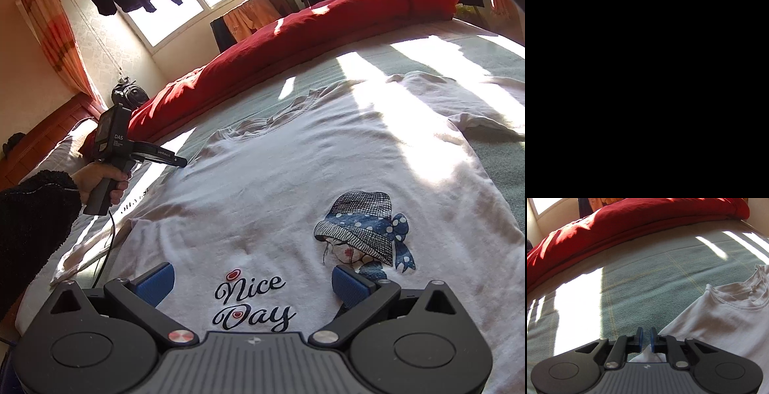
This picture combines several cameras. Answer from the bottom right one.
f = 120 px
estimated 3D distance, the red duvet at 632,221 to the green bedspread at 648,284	27.8 cm
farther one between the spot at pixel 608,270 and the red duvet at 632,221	the red duvet at 632,221
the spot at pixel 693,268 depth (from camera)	23.1 cm
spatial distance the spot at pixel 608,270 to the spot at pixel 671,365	27.5 cm
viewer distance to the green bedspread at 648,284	22.7 cm
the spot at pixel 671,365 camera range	6.1 cm
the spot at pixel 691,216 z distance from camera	39.9 cm
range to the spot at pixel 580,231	32.5 cm
